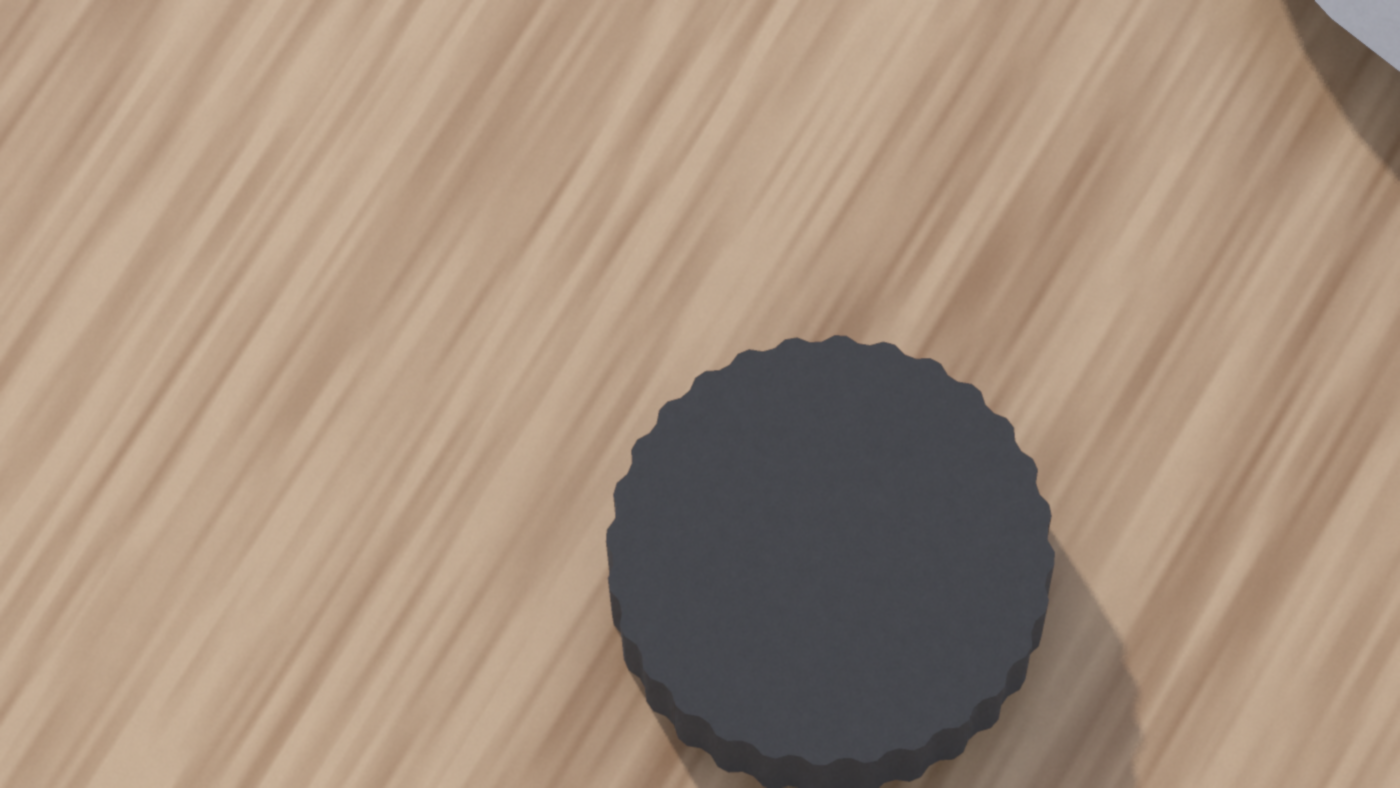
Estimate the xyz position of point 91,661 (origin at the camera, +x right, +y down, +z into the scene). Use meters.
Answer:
(-0.079, 0.035, 0.628)

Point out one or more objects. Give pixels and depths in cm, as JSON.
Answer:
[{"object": "cap", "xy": [829, 564], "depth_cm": 61.4}]

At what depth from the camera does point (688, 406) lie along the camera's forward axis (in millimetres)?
621

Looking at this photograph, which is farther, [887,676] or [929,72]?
[929,72]

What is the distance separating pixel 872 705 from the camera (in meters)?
0.608

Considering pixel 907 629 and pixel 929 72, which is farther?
pixel 929 72

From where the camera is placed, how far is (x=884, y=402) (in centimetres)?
62.1

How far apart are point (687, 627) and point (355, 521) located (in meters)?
0.051

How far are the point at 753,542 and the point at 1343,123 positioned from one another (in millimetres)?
103

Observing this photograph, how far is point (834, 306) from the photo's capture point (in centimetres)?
64.2

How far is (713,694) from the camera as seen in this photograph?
609mm

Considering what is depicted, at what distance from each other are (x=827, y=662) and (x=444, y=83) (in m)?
0.101

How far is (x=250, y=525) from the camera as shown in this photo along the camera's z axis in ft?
2.079

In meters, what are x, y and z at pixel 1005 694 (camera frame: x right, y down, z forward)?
(0.039, 0.039, 0.621)

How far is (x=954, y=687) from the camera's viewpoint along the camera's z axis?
609mm

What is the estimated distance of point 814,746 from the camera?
0.606 meters

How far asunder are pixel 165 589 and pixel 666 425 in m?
0.070
